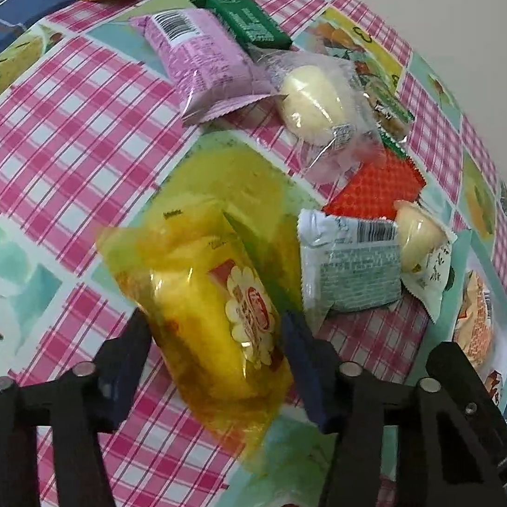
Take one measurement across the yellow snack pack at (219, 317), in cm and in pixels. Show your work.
Actual size ≈ 4.8 cm
Endpoints: (161, 351), (265, 291)
Size in the image = √((265 - 161)² + (351 - 291)²) = 120 px
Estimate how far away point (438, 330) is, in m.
0.170
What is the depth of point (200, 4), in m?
0.173
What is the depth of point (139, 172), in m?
0.149
